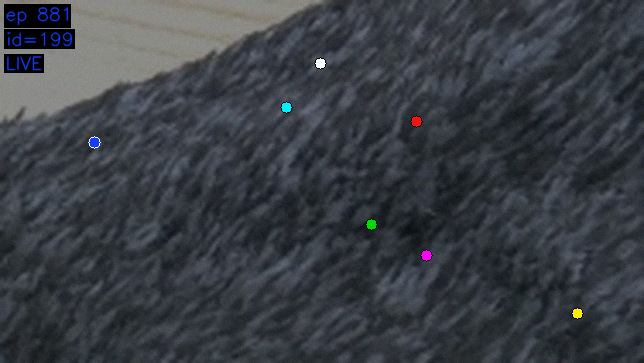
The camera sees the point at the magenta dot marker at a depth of 10.4 cm.
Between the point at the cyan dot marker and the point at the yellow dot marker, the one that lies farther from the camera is the point at the cyan dot marker.
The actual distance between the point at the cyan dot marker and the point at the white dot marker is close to 1.1 cm.
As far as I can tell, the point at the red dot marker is 11.1 cm from the camera.
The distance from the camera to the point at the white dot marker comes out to 12.5 cm.
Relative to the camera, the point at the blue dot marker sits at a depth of 11.9 cm.
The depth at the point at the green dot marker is 10.7 cm.
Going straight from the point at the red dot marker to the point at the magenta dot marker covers 2.0 cm.
